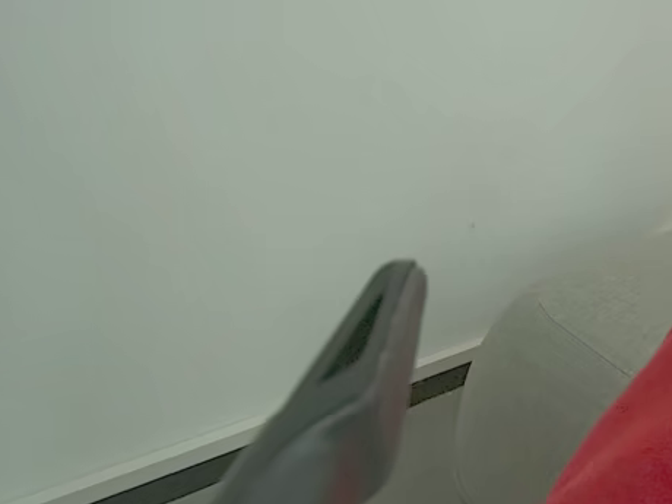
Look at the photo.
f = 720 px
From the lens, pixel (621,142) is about 93.0 centimetres away.
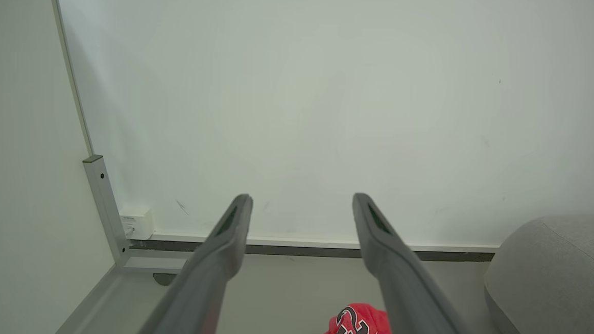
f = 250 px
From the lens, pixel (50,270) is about 45.8 centimetres away.
